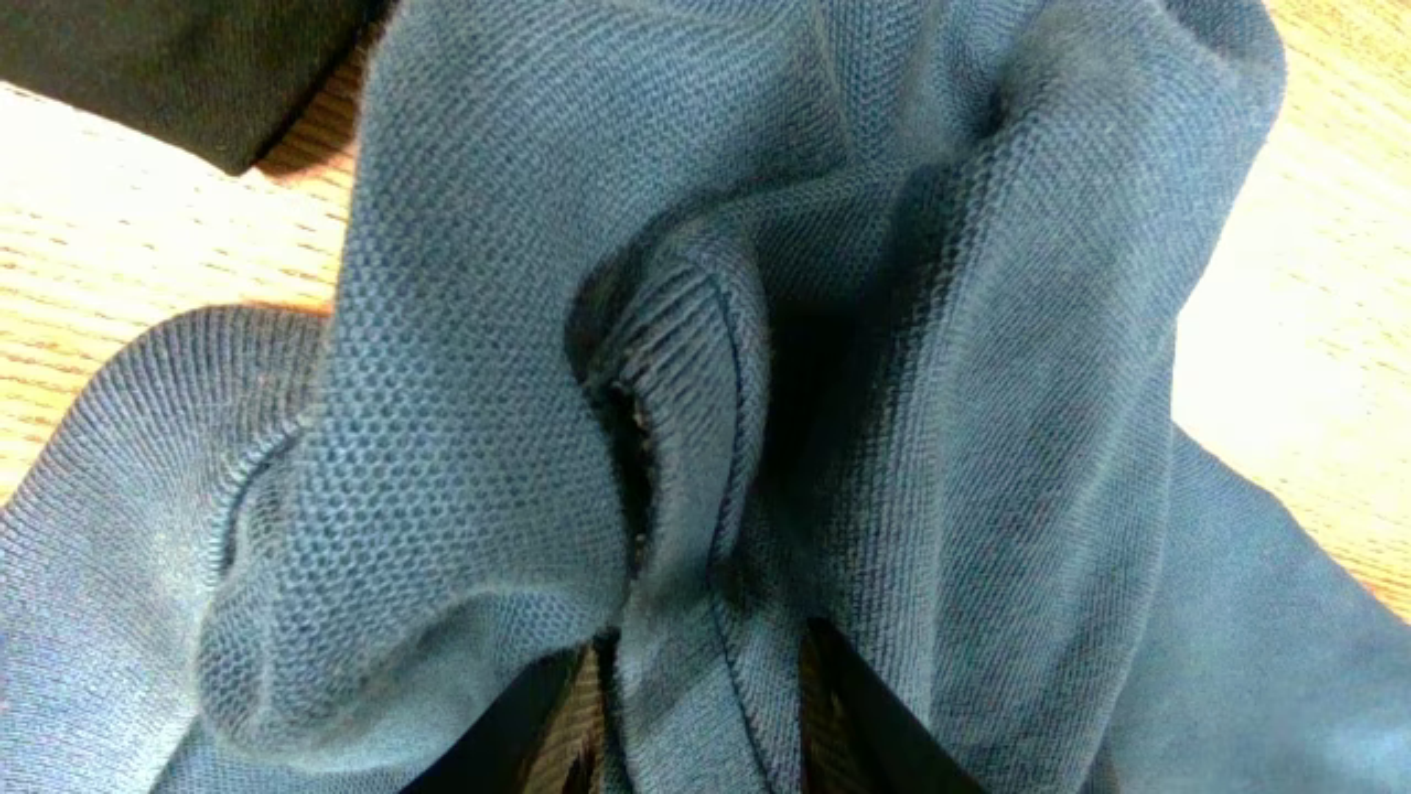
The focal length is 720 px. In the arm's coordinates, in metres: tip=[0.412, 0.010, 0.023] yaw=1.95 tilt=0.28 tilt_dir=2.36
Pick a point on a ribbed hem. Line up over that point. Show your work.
Ribbed hem: at (695, 420)
Where the gripper would land: (692, 632)
Gap right in the image: about -0.001 m
Gap up in the image: about 0.034 m
Image right, in the arm's axes = (cos(yaw), sin(yaw)) = (cos(1.95), sin(1.95)) = (-0.370, 0.929)
Image up, in the arm's axes = (-sin(yaw), cos(yaw)) = (-0.929, -0.370)
Move = gap right * image right + gap up * image up = -0.001 * (-0.370, 0.929) + 0.034 * (-0.929, -0.370) = (-0.031, -0.014) m
Goal = tip + move = (0.412, 0.010) + (-0.031, -0.014) = (0.381, -0.004) m
Length of the move = sqrt((-0.031)^2 + (-0.014)^2) = 0.034 m
Lined up to begin with (within 0.02 m)? 0.034 >= 0.02, so no
